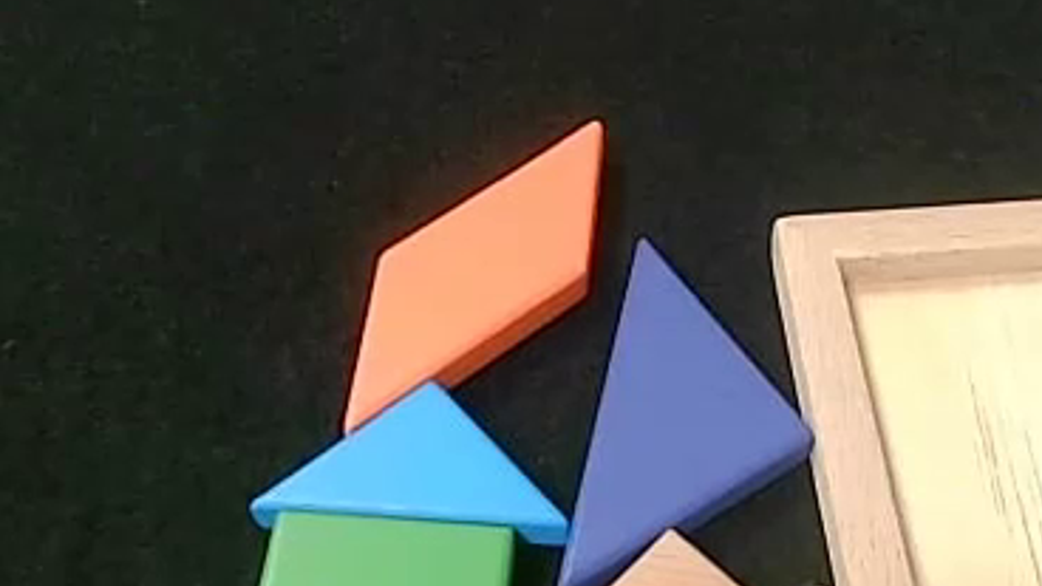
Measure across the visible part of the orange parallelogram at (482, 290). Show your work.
Physical size ≈ 2.6 cm
Edges: (436, 216), (515, 343)
Size in pixels = √((515 - 436)² + (343 - 216)²) = 150 px
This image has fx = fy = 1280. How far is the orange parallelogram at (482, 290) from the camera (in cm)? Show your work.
Depth = focal length · physical size / size in pixels = 1280 · 2.6 / 150 = 22.2 cm
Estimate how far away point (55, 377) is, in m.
0.200
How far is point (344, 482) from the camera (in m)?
0.187
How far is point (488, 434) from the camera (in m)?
0.203
